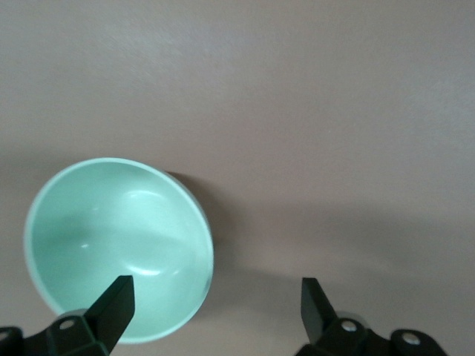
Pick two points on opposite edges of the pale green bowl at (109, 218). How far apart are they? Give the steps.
Real span: about 13.9 cm
Edges: (31, 206), (208, 287)
Span in the image = sqrt((208 - 31)^2 + (287 - 206)^2) = 195 px
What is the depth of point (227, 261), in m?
0.248
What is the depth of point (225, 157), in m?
0.234
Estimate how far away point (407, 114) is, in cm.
21.6
